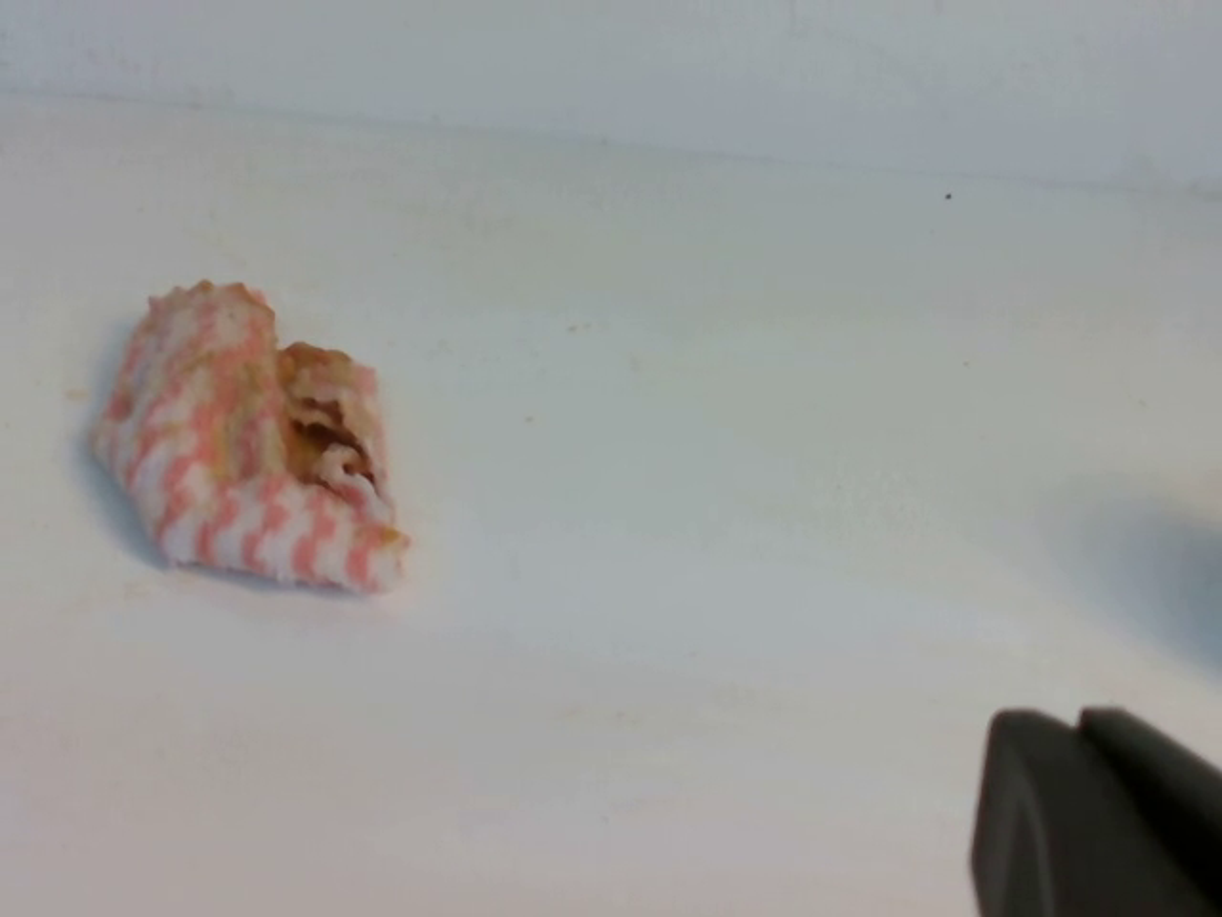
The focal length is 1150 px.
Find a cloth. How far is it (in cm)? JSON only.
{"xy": [247, 467], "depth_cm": 33.6}
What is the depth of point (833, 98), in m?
0.57
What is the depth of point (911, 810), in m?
0.30
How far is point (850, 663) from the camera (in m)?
0.34
